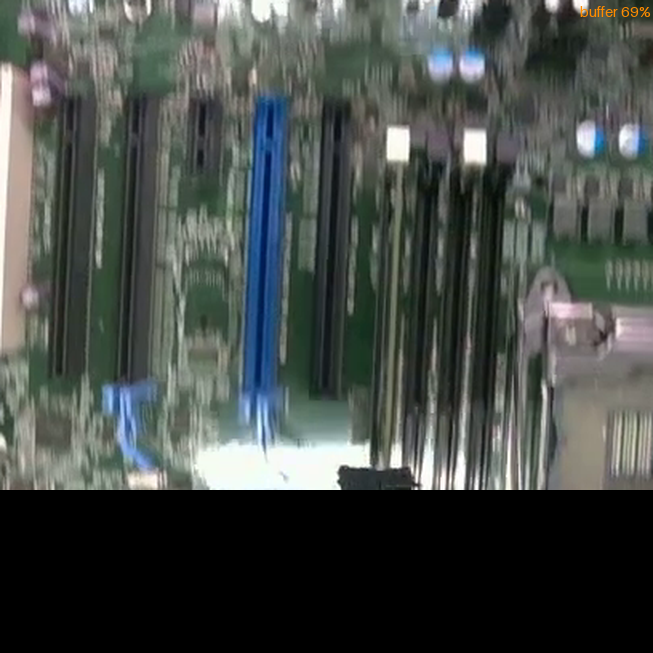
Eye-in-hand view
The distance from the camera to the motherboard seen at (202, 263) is 201mm.
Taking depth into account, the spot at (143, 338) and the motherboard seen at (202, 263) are 30mm apart.
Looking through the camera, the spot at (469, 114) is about 195mm away.
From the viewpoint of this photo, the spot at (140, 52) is 202mm away.
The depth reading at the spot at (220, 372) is 200mm.
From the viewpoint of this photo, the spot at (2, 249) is 191mm away.
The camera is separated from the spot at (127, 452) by 186mm.
